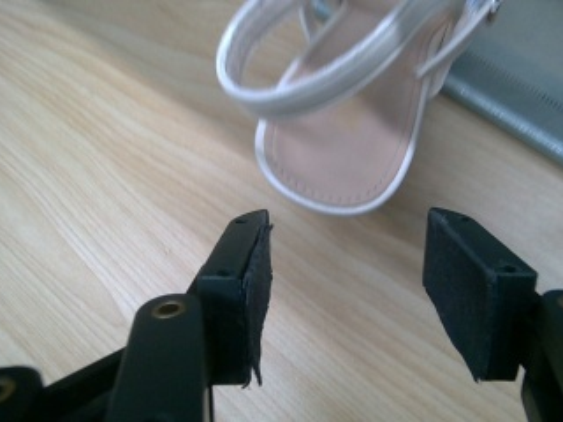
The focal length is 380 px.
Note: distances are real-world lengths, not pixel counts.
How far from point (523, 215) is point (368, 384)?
10.5 cm

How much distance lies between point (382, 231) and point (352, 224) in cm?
1.4

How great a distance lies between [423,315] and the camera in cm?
16.4

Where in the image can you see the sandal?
(343,132)

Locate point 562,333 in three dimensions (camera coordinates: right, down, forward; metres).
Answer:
(0.044, 0.019, 0.056)

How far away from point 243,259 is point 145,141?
0.496 feet

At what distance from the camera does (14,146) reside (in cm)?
21.9

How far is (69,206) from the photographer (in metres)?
0.20

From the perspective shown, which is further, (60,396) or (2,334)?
(2,334)

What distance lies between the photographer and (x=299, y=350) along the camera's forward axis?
169 mm

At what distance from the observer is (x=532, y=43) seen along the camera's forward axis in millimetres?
187

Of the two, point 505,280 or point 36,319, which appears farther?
point 36,319

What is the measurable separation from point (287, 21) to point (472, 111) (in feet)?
0.37

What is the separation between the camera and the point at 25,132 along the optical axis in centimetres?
22.1

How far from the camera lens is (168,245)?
19.1 cm

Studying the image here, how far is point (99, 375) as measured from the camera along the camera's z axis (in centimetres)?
6.6

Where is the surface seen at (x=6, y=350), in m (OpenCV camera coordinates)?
(-0.129, 0.066, 0.190)

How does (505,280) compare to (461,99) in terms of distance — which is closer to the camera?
(505,280)
